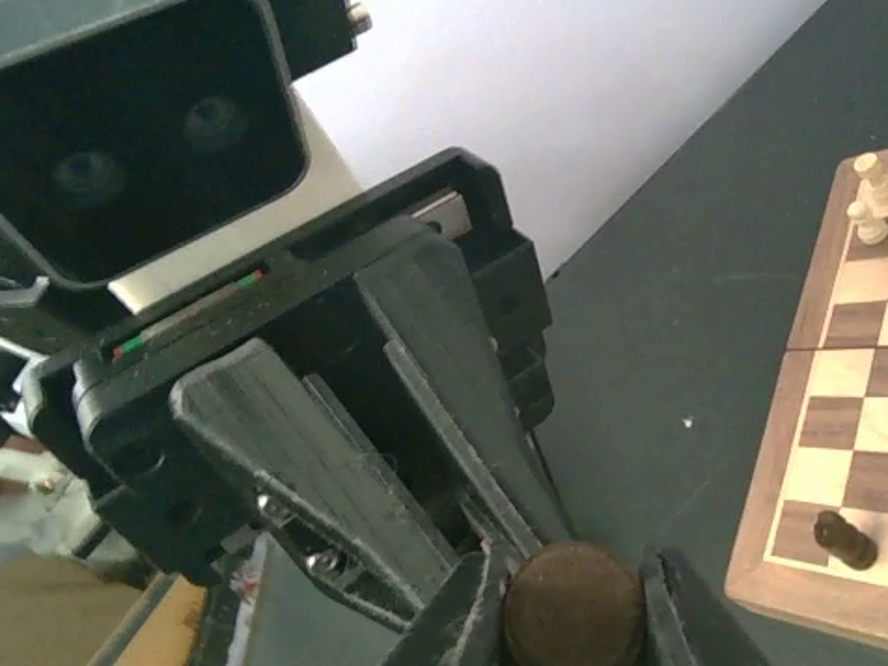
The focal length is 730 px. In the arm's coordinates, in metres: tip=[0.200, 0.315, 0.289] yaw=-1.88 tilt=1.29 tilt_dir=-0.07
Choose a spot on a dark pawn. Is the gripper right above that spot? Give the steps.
Dark pawn: pixel (847, 543)
Going straight down, the gripper lands: below the image
Gap right in the image ~ -0.039 m
Gap up in the image ~ 0.110 m
Image right, in the arm's axes = (cos(yaw), sin(yaw)) = (cos(-1.88), sin(-1.88)) = (-0.304, -0.953)
Image up, in the arm's axes = (-sin(yaw), cos(yaw)) = (0.953, -0.304)
Move = gap right * image right + gap up * image up = -0.039 * (-0.304, -0.953) + 0.110 * (0.953, -0.304) = (0.117, 0.004) m
Goal = tip + move = (0.200, 0.315) + (0.117, 0.004) = (0.317, 0.319) m
Distance to move = sqrt(0.117**2 + 0.004**2) = 0.117 m
Lined up (within 0.02 m)? 0.117 >= 0.02, so no
